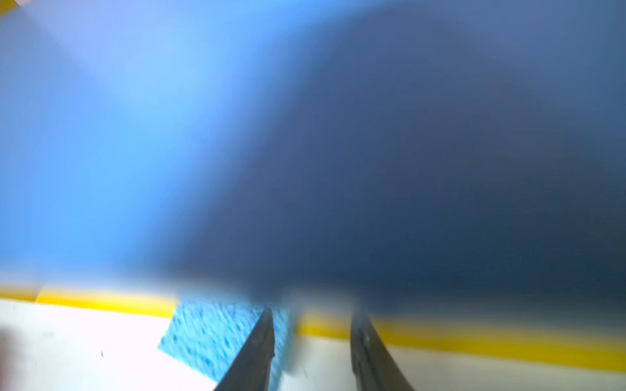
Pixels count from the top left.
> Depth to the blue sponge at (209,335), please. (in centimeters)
12.6 cm.
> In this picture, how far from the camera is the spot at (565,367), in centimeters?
10.6 cm.
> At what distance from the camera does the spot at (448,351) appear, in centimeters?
11.9 cm.
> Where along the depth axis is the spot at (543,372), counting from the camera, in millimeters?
107 mm.
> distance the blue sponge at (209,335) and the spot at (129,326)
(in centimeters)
9.4 cm.
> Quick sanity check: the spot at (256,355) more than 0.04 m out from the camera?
Yes.
